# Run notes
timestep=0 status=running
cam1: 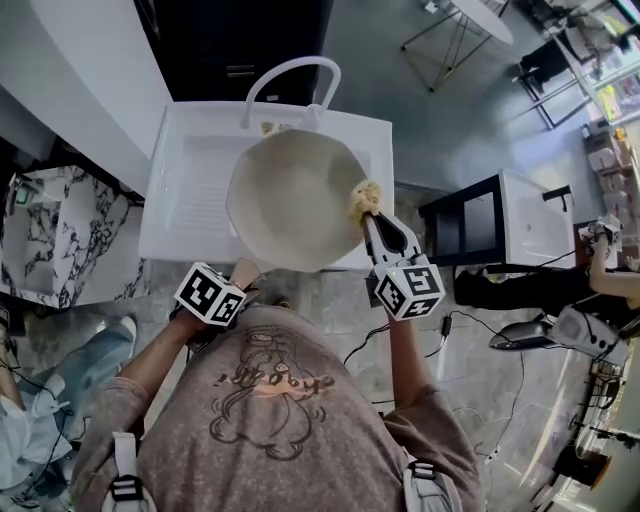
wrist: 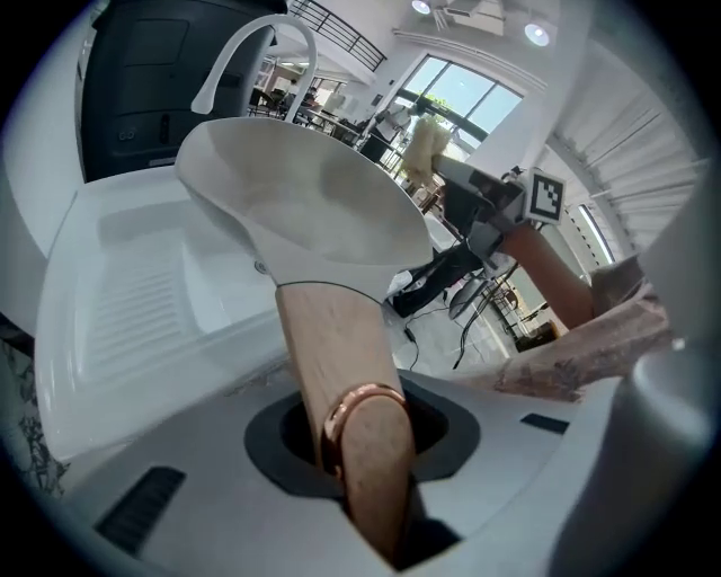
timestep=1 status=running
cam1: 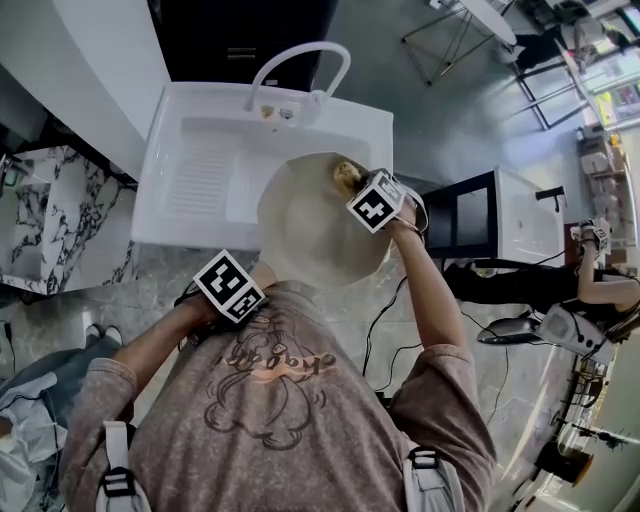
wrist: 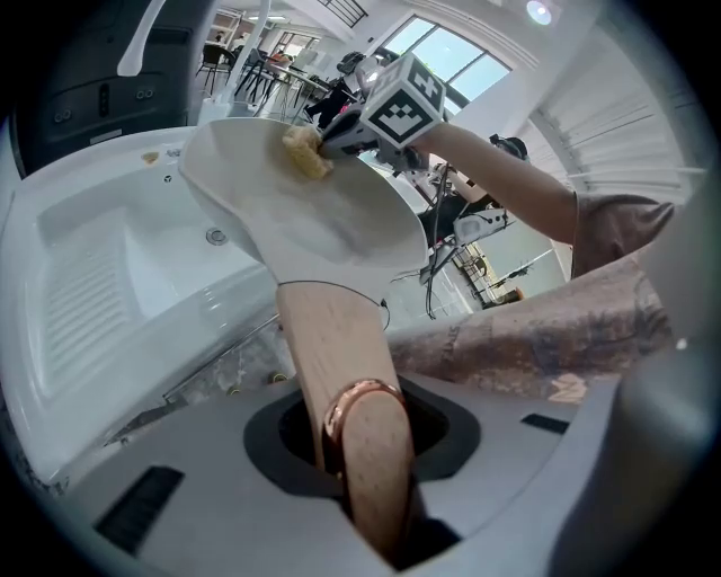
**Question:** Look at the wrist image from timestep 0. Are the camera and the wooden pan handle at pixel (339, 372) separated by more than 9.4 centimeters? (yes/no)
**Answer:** no

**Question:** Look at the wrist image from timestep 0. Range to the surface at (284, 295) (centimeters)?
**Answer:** 7.2

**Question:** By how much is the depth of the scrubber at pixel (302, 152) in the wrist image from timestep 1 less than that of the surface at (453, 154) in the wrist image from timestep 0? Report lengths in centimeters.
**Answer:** 305.1

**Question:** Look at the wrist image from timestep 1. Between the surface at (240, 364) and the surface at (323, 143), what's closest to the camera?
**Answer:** surface at (323, 143)

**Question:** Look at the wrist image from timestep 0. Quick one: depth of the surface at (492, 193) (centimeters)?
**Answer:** 16.9

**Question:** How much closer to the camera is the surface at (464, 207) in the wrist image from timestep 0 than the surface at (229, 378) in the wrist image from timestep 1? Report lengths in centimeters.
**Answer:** 43.0

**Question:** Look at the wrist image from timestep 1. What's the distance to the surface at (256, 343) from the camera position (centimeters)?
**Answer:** 80.4

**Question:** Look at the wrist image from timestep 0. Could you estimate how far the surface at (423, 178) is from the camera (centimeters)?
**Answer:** 20.8

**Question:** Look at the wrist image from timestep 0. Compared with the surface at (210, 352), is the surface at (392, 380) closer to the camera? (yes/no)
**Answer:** yes

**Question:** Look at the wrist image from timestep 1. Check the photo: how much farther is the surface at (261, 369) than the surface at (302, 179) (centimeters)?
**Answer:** 52.1

